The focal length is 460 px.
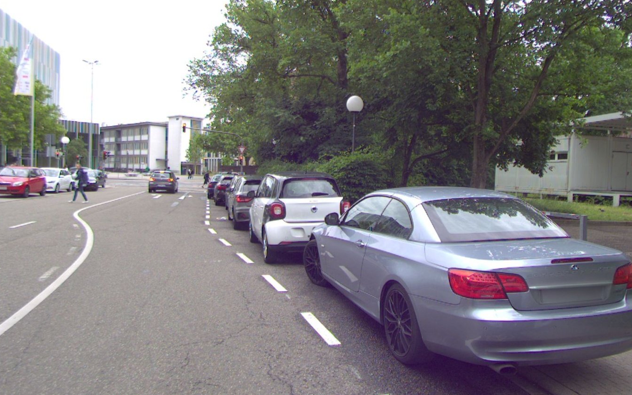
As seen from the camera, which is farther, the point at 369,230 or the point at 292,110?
the point at 292,110

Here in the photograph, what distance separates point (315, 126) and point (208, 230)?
8806 millimetres

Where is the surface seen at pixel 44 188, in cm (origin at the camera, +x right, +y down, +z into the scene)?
(-1474, -47, 2489)

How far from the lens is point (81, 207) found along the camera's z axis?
15.3 meters

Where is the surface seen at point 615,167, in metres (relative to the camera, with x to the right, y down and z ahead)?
(17.36, -1.70, 26.84)

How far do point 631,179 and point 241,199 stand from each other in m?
25.3

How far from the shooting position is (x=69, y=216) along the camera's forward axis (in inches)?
503

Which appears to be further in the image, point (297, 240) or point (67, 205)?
point (67, 205)

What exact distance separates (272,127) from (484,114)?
8.75 m

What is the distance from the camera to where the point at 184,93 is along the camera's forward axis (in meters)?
33.6

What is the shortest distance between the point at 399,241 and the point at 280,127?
17.7 m

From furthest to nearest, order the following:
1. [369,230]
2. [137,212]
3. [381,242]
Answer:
[137,212]
[369,230]
[381,242]

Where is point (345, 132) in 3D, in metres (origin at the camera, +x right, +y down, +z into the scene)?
(1.39, -2.91, 21.46)

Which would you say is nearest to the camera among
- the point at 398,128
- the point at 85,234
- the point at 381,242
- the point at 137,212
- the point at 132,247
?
the point at 381,242

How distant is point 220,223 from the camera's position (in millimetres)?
12351

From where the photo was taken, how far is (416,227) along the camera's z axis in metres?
3.97

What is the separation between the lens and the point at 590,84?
1385cm

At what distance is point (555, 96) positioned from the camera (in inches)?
609

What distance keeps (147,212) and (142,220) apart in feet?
6.42

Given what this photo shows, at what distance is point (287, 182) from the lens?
7951 mm

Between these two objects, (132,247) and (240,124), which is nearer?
(132,247)

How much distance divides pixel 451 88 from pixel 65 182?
24.9 m

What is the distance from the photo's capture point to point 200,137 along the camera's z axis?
7669 centimetres
